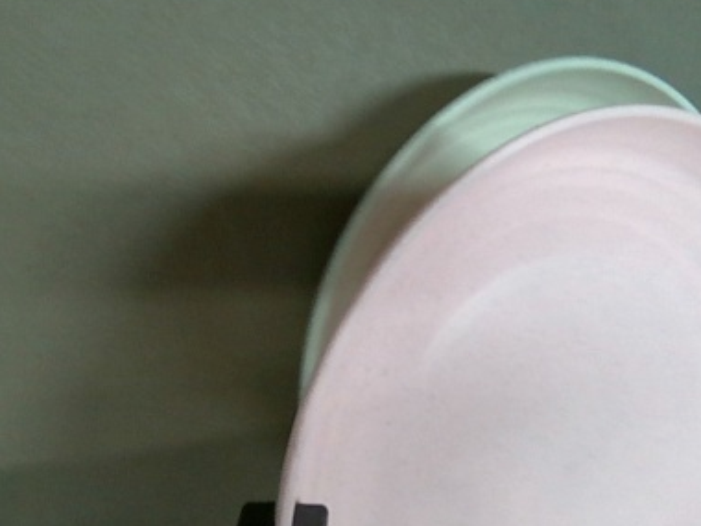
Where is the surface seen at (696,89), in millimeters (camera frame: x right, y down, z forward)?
(135, -68, 288)

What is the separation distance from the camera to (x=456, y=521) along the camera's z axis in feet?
0.628

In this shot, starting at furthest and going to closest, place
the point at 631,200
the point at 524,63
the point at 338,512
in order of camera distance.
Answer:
the point at 524,63 → the point at 631,200 → the point at 338,512

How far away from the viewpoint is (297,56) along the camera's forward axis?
0.205 m

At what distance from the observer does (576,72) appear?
0.723 feet

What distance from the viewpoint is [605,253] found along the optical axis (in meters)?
0.196

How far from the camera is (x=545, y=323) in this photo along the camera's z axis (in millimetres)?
196

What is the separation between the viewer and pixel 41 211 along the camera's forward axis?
177 millimetres

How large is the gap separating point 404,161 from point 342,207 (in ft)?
0.077

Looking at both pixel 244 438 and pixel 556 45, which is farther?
pixel 556 45

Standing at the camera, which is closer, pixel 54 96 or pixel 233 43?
pixel 54 96

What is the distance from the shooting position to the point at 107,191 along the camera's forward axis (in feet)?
0.606

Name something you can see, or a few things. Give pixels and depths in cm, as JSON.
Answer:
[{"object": "beige plate", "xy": [506, 115], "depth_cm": 21.2}, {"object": "pale pink plate", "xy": [598, 406], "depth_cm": 21.1}]

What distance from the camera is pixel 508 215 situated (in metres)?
0.180

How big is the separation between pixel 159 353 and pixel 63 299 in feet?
0.099

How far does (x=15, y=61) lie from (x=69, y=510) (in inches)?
4.66

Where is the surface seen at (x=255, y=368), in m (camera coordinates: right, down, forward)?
(-0.029, 0.032, 0.212)

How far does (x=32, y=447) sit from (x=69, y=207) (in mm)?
65
